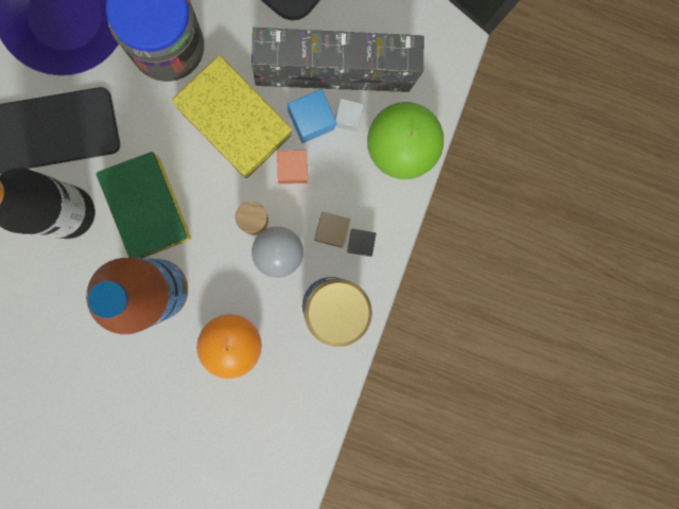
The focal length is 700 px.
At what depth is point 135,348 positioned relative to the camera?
0.782 metres

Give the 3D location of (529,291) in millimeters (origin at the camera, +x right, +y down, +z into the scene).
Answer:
(416, 80, 1533)

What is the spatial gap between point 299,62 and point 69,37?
0.270 m

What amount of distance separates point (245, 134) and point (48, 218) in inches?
8.77

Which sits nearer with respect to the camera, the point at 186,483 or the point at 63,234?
the point at 63,234

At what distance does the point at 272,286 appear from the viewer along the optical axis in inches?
31.27

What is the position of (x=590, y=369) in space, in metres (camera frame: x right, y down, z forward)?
(0.550, 0.253, 1.541)

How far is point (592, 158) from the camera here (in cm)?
154.7

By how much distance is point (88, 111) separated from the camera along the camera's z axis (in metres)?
0.774

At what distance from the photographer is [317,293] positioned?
0.676 meters

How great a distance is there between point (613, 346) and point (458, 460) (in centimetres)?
42.4

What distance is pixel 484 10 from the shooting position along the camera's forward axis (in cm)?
63.9

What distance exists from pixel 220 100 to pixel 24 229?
243 millimetres

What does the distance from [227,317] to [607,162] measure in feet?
3.631

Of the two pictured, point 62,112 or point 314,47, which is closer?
point 314,47

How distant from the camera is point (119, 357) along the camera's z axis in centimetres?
78.1

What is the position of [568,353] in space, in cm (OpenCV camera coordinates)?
(50.0, 21.7, 153.7)

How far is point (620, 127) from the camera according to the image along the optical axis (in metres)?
1.553

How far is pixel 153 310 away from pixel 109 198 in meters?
0.181

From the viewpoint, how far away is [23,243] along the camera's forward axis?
775 millimetres
